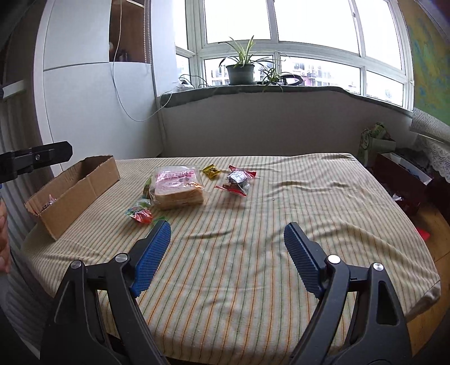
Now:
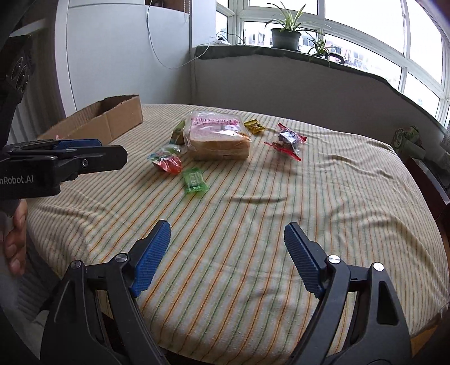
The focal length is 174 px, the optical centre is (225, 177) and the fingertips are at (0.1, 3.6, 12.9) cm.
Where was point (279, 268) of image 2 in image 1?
[226, 283]
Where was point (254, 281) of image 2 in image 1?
[207, 294]
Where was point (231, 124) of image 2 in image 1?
[187, 176]
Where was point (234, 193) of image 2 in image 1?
[191, 232]
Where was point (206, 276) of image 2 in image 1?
[172, 293]
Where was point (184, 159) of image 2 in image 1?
[154, 210]
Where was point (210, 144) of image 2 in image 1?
[170, 196]
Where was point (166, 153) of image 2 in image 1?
[139, 207]
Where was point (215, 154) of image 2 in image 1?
[175, 204]
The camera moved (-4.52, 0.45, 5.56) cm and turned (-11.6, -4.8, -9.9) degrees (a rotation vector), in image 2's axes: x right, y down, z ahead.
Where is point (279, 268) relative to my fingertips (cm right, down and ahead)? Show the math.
Same point in image 1: (226, 283)
Lens distortion: too large to triangulate
Depth by eye ≈ 11.9 cm
Right of the camera ≈ 4.3 cm
Down from the camera ≈ 7.2 cm
Offset = (right, down, depth) - fingertips = (4.3, 7.2, 11.9) - (0.1, 3.6, 12.9) = (4.2, 3.6, -1.0) cm
Is that point where the fingertips would close? no
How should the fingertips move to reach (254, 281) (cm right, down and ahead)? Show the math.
Same point in image 1: (207, 294)
Lens distortion: too large to triangulate
Depth by eye ≈ 11.2 cm
Right of the camera ≈ 2.2 cm
Down from the camera ≈ 7.8 cm
Offset = (right, down, depth) - fingertips = (2.2, 7.8, 11.2) - (0.1, 3.6, 12.9) = (2.1, 4.2, -1.7) cm
Is that point where the fingertips would close? no
